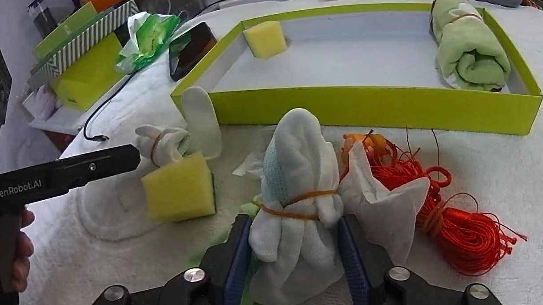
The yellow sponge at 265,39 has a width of 0.039 m.
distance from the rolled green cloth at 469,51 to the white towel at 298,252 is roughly 0.165 m
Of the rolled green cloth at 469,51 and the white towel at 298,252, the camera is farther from the rolled green cloth.
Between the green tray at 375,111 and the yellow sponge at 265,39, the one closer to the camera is the green tray.
